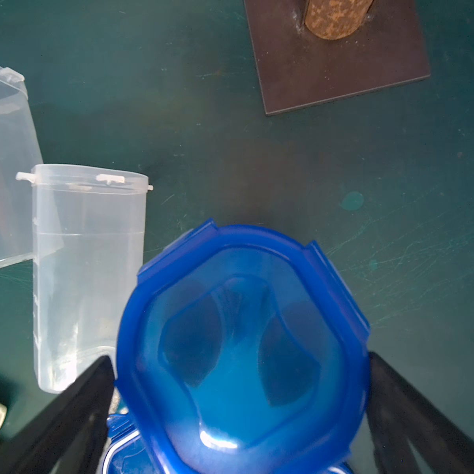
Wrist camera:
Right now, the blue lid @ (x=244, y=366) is 5 millimetres from the gripper tips.
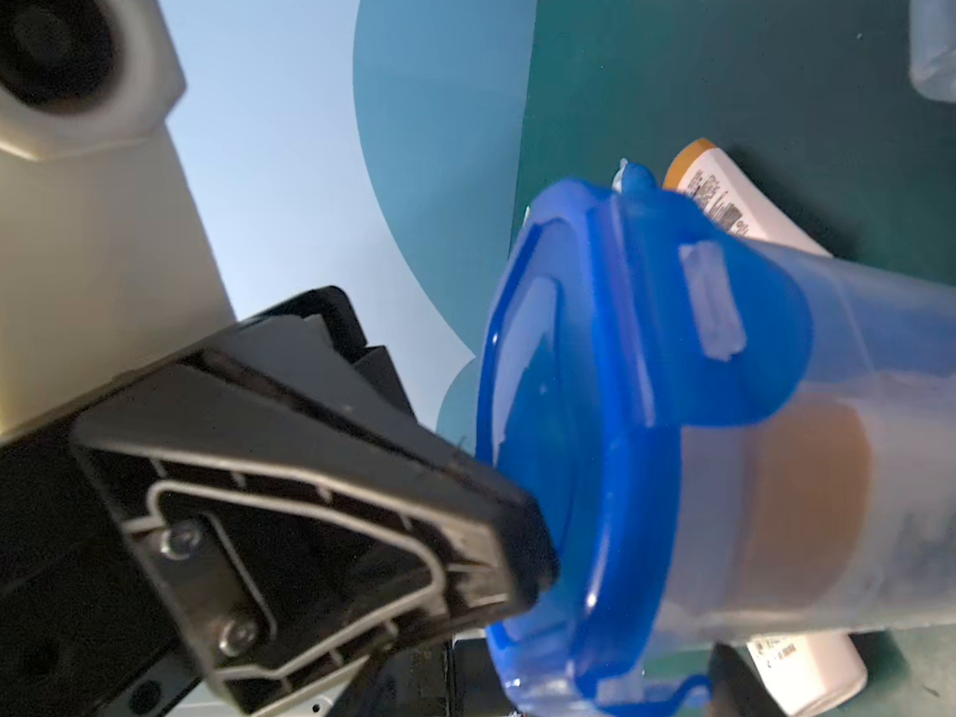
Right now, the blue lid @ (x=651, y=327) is 60 millimetres from the gripper tips.
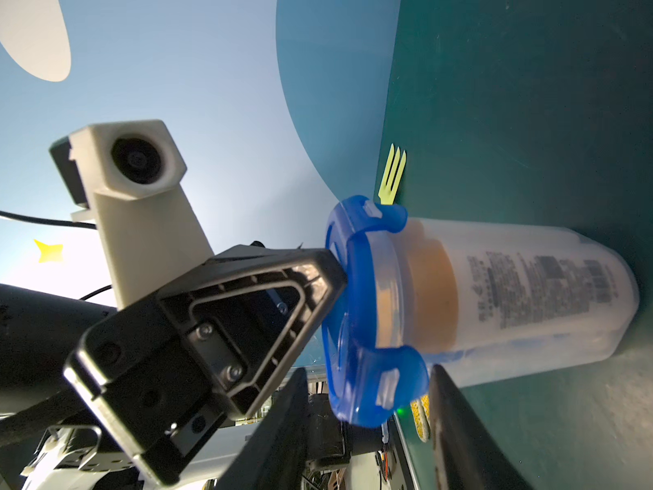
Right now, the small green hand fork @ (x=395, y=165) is 383 millimetres from the gripper tips.
